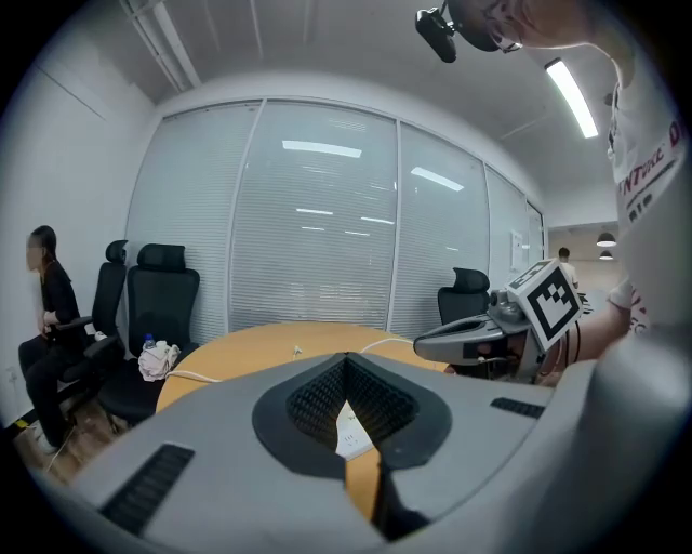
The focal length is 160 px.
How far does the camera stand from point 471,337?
142 mm

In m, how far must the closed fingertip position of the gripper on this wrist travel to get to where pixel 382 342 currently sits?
0.728

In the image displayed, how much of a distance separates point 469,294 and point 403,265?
0.528 meters

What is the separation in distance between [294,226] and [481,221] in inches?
64.74

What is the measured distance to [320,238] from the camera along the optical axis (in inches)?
38.66

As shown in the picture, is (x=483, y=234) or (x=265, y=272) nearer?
(x=265, y=272)

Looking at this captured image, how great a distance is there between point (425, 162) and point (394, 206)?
531 mm

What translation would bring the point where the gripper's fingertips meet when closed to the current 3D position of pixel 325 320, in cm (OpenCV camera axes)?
(-12.8, 24.7, 90.5)

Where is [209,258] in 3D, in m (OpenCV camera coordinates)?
(-0.860, -0.102, 0.858)

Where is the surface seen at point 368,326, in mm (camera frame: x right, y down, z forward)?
(158, 353, 1064)

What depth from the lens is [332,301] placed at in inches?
40.07

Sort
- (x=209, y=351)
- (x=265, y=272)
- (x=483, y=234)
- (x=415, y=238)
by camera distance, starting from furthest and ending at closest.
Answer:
1. (x=483, y=234)
2. (x=415, y=238)
3. (x=265, y=272)
4. (x=209, y=351)

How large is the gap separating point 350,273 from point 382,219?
421mm

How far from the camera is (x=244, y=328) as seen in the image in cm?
92.9

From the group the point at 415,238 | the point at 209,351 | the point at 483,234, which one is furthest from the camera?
the point at 483,234

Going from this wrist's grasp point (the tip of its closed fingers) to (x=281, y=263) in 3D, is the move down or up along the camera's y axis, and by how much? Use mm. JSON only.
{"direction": "up", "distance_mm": 118}

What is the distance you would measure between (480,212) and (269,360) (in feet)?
6.349

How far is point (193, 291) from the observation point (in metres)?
0.765

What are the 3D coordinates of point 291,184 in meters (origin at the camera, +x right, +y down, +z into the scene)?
(-0.336, -0.566, 0.926)

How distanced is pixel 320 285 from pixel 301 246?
0.267m

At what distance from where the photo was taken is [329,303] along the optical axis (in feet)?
3.330

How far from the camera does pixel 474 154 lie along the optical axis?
47.00 inches

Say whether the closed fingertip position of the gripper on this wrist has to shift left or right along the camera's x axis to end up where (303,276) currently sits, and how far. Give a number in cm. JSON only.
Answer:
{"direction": "left", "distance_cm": 26.1}

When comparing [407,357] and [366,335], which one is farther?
[366,335]

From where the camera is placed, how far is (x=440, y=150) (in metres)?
1.117

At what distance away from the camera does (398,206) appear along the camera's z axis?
1056mm

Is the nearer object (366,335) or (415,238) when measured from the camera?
(366,335)
